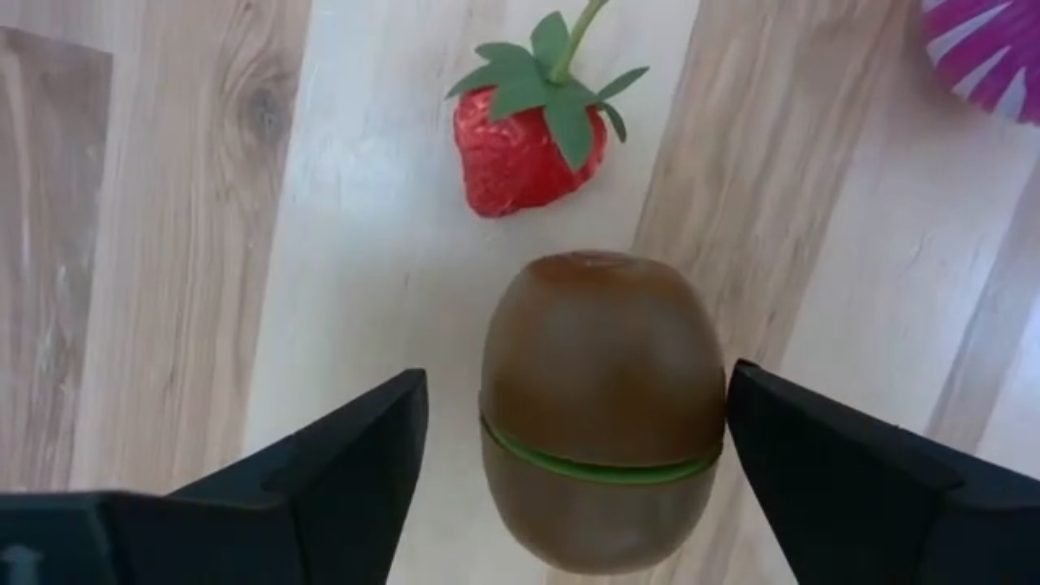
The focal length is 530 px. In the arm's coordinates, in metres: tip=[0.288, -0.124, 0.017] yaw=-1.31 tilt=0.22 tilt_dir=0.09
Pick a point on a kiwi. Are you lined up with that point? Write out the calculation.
Kiwi: at (600, 408)
Where the gripper would land: (574, 390)
Gap right in the image ≈ 0.002 m
Gap up in the image ≈ 0.001 m
Image right, in the arm's axes = (cos(yaw), sin(yaw)) = (cos(-1.31), sin(-1.31)) = (0.258, -0.966)
Image up, in the arm's axes = (-sin(yaw), cos(yaw)) = (0.966, 0.258)
Move = gap right * image right + gap up * image up = 0.002 * (0.258, -0.966) + 0.001 * (0.966, 0.258) = (0.001, -0.002) m
Goal = tip + move = (0.288, -0.124) + (0.001, -0.002) = (0.289, -0.126) m
Length of the move = sqrt(0.001^2 + (-0.002)^2) = 0.002 m
Lined up (within 0.02 m)? 0.002 < 0.02, so yes
